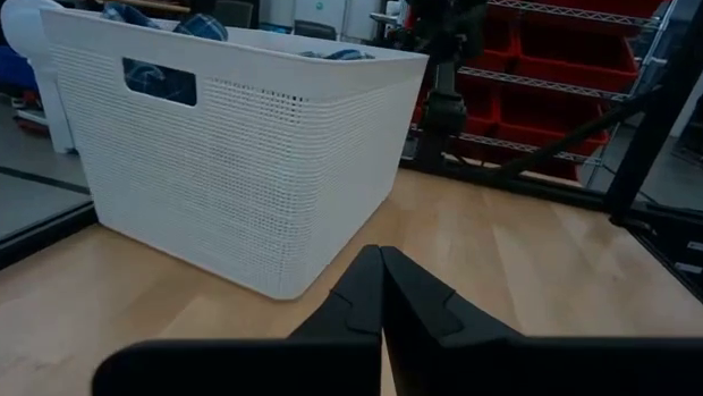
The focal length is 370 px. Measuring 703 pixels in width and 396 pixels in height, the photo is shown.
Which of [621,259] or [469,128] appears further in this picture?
[469,128]

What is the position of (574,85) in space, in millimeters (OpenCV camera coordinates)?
(1037, -523, 1698)

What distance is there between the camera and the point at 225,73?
0.837 feet

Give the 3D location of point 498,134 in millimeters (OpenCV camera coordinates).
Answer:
(740, -320, 1849)

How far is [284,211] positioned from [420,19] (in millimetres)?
457

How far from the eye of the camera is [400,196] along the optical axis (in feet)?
2.011

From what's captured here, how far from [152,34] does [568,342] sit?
1.038ft

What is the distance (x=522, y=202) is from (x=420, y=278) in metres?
0.666

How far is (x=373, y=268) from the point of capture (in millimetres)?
87

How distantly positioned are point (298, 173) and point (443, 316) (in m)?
0.217

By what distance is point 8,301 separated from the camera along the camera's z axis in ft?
0.970

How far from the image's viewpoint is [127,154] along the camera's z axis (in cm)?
33.1

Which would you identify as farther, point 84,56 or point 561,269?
point 561,269

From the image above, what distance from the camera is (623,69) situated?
1.610 meters

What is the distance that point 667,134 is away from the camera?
611mm

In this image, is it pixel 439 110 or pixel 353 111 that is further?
pixel 439 110

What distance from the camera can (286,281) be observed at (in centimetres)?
32.7

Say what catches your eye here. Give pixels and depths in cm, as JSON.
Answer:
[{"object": "bin", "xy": [246, 162], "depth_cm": 28.1}]
